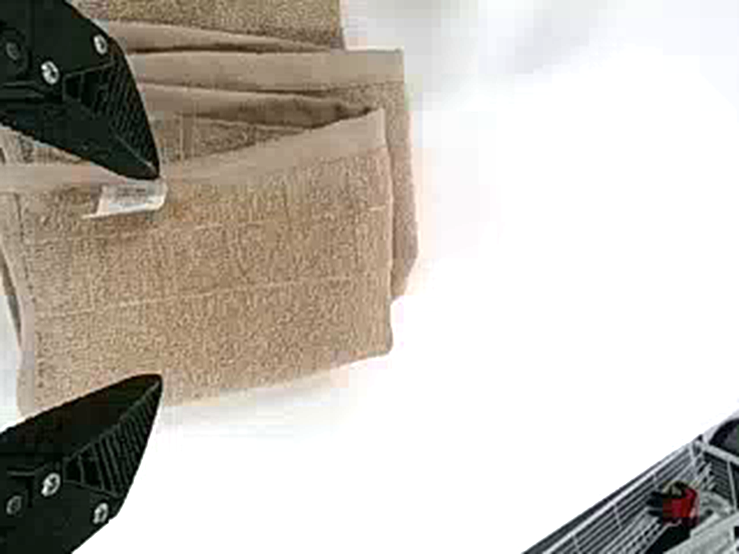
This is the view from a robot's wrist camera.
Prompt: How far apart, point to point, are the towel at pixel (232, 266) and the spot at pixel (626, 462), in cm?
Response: 35.7

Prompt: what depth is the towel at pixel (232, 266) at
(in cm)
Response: 23.9

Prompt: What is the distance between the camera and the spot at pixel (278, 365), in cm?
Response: 25.5

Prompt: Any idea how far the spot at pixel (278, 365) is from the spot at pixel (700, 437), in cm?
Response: 196.6

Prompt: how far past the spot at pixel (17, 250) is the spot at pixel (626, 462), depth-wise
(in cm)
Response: 20.2

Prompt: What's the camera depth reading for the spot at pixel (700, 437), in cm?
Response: 174.9

